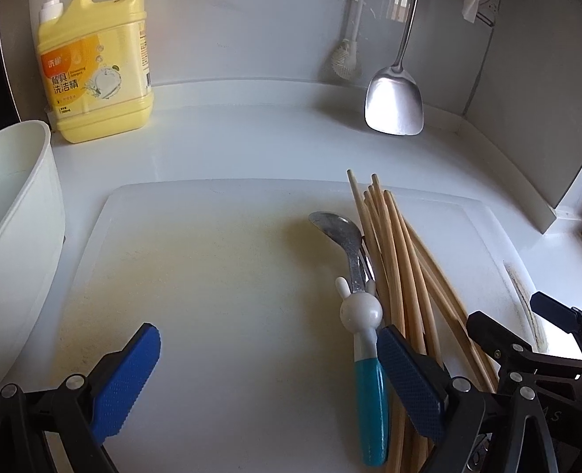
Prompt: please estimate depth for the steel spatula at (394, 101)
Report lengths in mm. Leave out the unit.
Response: 310

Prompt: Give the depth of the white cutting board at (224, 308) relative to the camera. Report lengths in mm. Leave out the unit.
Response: 140

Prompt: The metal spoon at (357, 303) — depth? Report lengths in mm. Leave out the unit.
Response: 127

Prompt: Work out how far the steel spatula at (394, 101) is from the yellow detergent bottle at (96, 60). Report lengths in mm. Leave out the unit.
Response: 365

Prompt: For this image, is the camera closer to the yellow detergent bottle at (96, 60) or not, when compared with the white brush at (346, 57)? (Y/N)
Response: Y

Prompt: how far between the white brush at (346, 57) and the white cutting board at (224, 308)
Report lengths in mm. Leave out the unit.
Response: 361

